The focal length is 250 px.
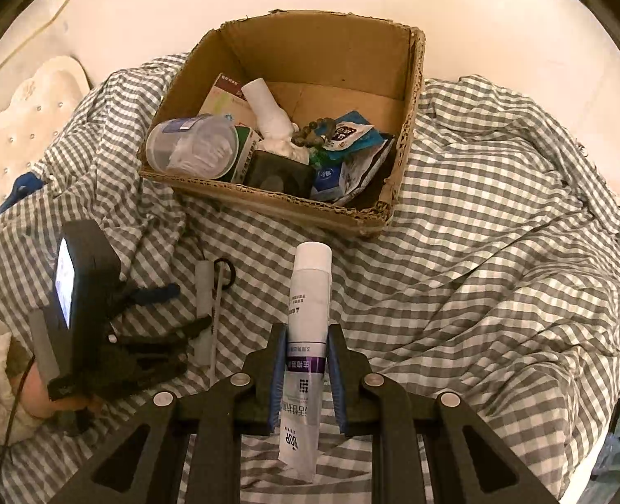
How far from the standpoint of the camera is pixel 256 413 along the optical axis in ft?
0.201

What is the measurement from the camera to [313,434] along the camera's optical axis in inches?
3.80

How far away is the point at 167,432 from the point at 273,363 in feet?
0.148

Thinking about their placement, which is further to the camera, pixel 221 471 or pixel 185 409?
pixel 185 409

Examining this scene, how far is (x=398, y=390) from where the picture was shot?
6.6cm

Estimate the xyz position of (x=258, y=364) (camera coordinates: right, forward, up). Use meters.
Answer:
(-0.018, 0.082, -0.040)

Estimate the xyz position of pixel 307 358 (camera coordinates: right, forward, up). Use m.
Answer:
(-0.001, 0.100, -0.045)

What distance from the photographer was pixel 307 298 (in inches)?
4.44

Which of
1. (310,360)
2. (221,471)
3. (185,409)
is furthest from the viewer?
(310,360)

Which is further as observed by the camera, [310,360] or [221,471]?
[310,360]

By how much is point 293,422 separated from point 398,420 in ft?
0.210

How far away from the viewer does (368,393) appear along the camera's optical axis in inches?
2.65

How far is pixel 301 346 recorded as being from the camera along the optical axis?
0.102 meters

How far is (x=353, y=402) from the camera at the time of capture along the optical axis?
2.61 inches

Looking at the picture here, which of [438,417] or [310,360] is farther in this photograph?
[310,360]

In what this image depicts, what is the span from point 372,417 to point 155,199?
1.005 ft

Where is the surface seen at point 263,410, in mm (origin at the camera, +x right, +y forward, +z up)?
(-13, 63, -46)

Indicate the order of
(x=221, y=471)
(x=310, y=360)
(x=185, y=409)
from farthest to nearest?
(x=310, y=360) → (x=185, y=409) → (x=221, y=471)

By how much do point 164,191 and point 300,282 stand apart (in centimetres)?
23.7

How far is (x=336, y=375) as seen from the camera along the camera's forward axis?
82 millimetres

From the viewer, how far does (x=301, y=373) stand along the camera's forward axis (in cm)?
9.9

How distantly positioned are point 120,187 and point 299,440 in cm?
34.4

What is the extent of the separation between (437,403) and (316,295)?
0.230 feet
